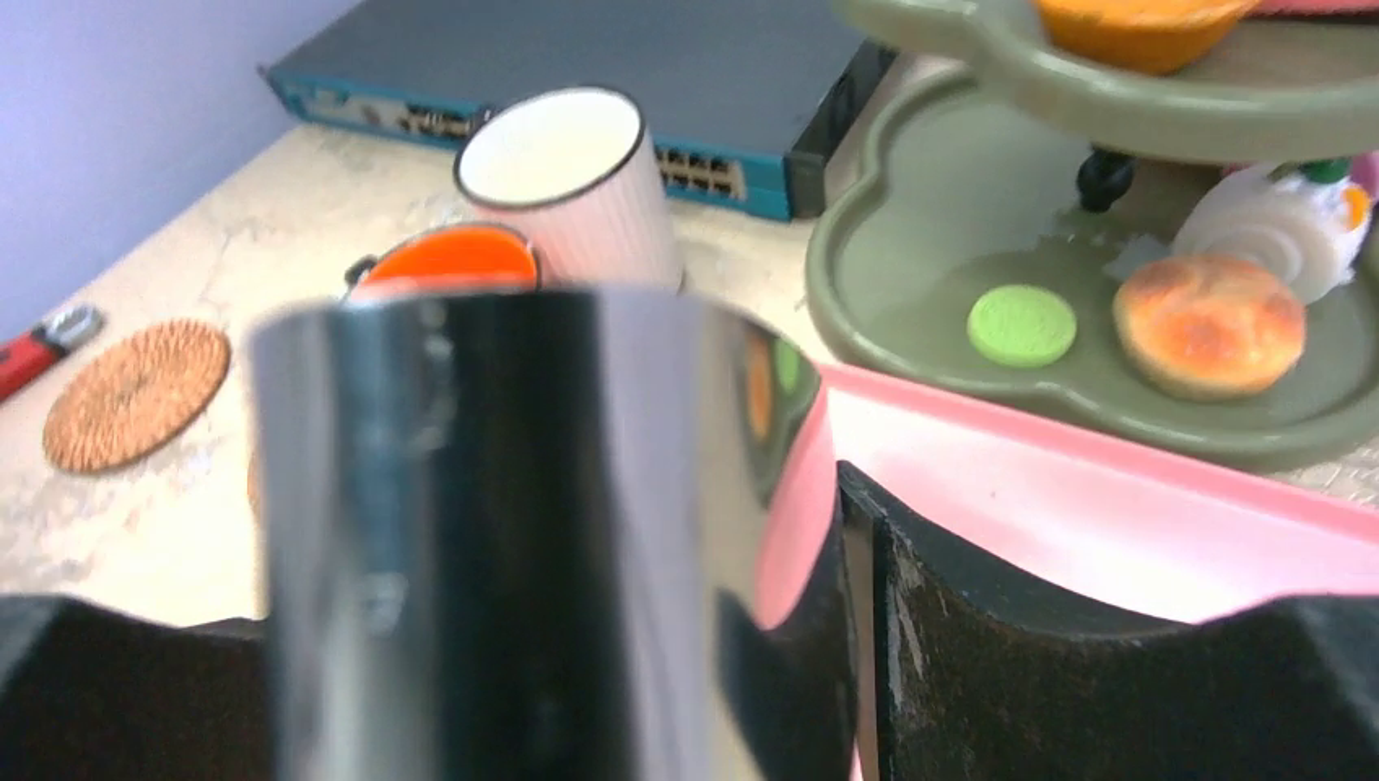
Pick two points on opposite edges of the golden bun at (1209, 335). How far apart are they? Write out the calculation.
Real span ~ 5.7 cm
Edges: (1209, 256), (1209, 399)
Apparent span = 399 - 256 = 143 px
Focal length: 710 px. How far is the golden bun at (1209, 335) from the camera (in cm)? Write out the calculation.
Distance from the camera = focal length * real span / apparent span = 710 * 5.7 / 143 = 28.3 cm
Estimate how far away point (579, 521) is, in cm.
7.3
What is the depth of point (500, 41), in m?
0.496
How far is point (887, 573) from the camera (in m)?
0.095
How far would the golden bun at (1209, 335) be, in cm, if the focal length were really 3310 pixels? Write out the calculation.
Distance from the camera = focal length * real span / apparent span = 3310 * 5.7 / 143 = 131.9 cm
